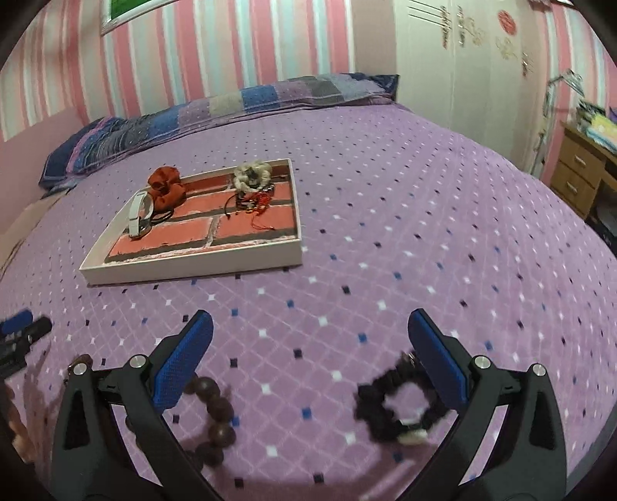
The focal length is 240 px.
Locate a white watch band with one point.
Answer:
(136,216)

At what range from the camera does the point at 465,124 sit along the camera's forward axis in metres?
1.169

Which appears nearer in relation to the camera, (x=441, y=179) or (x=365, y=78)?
(x=441, y=179)

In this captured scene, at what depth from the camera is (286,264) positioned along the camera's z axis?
24.9 cm

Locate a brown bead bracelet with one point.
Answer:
(216, 420)

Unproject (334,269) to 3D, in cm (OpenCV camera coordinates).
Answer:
(2.7, 2.4, 24.1)

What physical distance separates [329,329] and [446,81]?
1.529 meters

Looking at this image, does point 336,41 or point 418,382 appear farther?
point 336,41

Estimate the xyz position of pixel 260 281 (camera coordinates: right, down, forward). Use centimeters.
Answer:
(-4.9, 3.7, 24.1)

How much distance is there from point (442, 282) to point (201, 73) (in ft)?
5.962

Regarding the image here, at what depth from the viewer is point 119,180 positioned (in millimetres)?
596

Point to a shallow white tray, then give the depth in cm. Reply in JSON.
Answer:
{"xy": [185, 268], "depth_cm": 23.6}

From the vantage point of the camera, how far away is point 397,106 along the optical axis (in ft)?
3.348

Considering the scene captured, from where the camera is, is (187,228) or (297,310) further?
(187,228)

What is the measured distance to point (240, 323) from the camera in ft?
0.652

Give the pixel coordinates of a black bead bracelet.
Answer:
(393, 405)

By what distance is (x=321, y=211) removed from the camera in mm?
330

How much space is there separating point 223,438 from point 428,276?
0.743 ft

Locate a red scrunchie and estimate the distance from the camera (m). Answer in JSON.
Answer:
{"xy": [164, 185], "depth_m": 0.383}

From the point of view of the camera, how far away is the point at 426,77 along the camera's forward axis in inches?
38.12

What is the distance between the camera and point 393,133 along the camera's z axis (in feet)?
2.018

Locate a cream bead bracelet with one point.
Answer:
(251, 175)

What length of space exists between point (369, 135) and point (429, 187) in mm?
317
